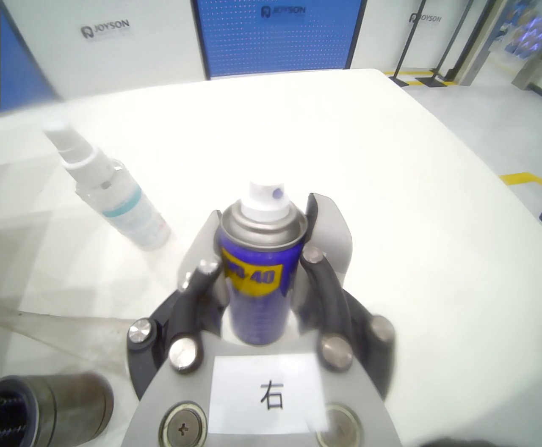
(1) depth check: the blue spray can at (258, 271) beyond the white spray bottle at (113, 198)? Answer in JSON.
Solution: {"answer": false}
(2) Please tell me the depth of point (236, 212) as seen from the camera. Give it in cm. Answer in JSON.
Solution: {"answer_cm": 9.3}
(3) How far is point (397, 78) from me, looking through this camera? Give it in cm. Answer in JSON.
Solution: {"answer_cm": 230.8}
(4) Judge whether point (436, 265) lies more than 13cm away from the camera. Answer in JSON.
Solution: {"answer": true}
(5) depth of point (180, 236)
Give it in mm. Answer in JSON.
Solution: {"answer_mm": 227}
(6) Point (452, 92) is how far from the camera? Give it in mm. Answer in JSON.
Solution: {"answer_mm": 2196}
